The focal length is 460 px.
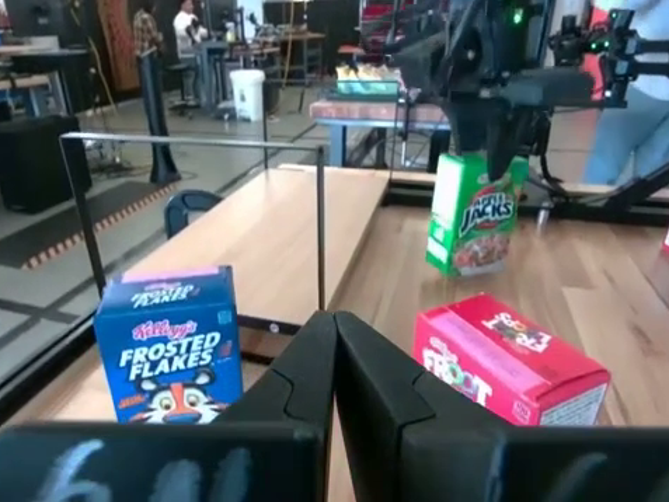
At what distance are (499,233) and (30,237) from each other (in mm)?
2926

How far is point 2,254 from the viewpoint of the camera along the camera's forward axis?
240.1 centimetres

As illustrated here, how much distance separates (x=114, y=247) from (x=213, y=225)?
2277 mm

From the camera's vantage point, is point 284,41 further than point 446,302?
Yes

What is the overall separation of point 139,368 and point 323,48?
483.3 cm

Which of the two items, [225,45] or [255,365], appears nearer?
[255,365]

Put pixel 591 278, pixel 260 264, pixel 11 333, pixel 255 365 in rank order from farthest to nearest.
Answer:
pixel 11 333
pixel 591 278
pixel 260 264
pixel 255 365

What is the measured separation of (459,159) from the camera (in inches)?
17.42

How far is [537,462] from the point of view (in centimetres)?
3.7

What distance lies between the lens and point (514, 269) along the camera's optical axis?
52.6cm

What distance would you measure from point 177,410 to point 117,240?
261.9cm

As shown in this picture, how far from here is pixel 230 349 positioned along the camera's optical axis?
242 millimetres

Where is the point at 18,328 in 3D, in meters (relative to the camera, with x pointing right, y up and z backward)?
(-1.330, -0.329, -1.795)

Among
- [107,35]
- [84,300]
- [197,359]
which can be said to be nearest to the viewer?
[197,359]

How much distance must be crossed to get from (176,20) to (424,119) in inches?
140.88

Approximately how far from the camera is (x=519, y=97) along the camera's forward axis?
14.00 inches

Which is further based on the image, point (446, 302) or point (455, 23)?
point (446, 302)

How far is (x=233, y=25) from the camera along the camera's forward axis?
174.67 inches

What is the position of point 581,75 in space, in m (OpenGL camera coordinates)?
(0.181, 0.129, -0.349)

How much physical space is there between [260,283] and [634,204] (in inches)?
21.20

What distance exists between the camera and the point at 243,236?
1.610ft

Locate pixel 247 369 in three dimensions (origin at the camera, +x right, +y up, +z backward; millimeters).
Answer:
(-71, -96, -362)

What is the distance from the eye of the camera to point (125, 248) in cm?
248.3
